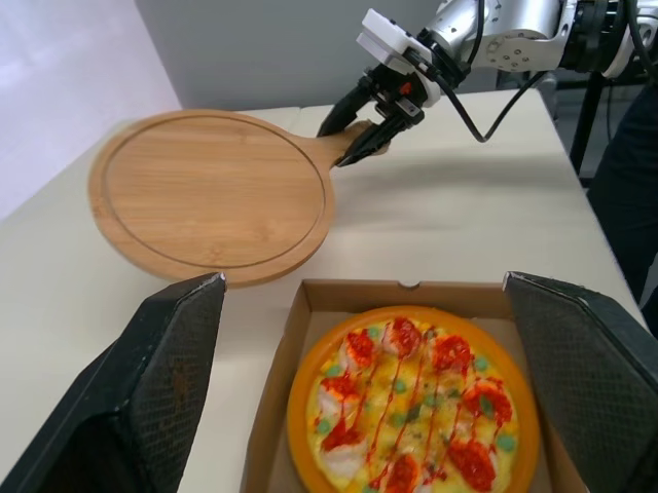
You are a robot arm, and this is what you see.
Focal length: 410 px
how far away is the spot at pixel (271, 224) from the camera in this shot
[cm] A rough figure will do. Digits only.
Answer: 31
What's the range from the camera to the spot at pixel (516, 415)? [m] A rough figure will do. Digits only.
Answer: 0.26
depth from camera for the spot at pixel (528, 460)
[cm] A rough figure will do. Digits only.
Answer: 24
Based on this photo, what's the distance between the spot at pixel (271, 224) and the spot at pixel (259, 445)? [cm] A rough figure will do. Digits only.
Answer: 15
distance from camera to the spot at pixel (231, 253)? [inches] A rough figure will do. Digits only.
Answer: 11
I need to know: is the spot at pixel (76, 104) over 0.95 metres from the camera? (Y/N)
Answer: N
